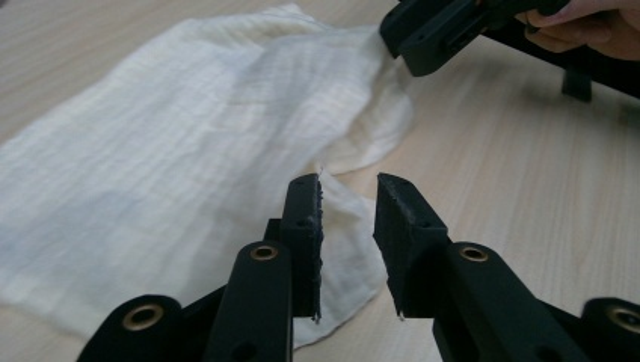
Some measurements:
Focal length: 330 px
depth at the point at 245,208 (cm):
17.3
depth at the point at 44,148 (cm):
18.1
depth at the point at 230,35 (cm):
25.8
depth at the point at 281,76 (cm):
21.1
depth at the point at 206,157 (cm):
19.0
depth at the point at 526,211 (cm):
19.3
